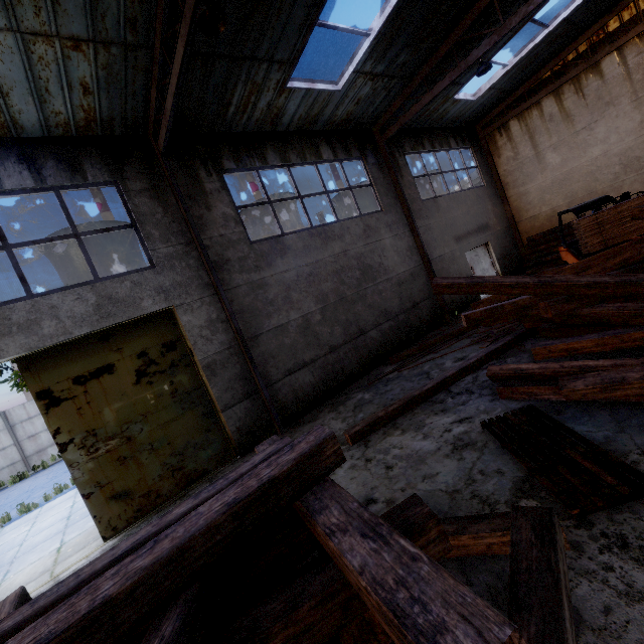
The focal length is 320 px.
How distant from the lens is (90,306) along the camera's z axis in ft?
21.2

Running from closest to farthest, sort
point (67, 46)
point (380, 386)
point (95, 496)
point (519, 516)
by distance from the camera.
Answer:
point (519, 516) < point (67, 46) < point (95, 496) < point (380, 386)

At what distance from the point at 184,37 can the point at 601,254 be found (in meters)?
8.35

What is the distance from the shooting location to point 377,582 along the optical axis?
124cm

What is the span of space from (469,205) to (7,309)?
16.4m

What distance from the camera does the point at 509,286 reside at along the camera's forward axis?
4.84m

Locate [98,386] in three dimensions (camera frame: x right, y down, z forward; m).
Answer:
(-4.52, 1.31, 6.51)

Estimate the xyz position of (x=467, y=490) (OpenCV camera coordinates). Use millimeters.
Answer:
(1735, 2011, 3842)

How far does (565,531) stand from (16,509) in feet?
54.2

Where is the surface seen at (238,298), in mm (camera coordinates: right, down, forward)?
(-2113, -602, 8195)

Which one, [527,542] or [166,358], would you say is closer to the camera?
[527,542]

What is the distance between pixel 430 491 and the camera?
4070mm

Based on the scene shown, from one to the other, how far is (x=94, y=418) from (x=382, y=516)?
6691 millimetres

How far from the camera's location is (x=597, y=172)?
45.5ft

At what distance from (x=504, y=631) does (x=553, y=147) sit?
19.2 m

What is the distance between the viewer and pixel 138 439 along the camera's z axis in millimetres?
6734

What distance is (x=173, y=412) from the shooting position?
7172mm

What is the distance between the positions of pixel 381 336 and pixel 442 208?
6929 millimetres

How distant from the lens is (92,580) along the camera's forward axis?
5.66 feet

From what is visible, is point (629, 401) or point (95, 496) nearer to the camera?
point (629, 401)

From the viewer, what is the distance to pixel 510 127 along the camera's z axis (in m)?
15.6

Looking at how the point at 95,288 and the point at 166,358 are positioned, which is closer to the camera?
the point at 95,288

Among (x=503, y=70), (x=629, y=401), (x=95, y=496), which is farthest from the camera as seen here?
(x=503, y=70)
